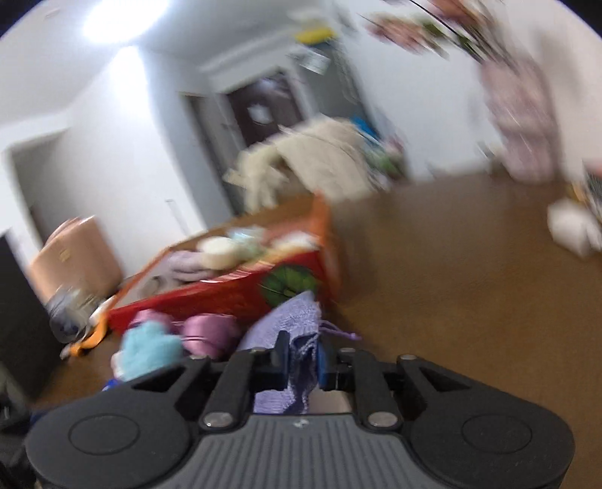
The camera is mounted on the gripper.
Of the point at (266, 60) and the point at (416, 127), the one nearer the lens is the point at (416, 127).
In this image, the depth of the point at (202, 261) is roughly 1.5 feet.
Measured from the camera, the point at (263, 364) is 0.3 feet away.
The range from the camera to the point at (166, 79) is 8.2 feet.
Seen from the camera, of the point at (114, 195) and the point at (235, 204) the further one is the point at (235, 204).
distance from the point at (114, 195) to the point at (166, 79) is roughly 5.1 feet
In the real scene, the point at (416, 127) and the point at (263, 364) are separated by 5.0 feet, point to point.
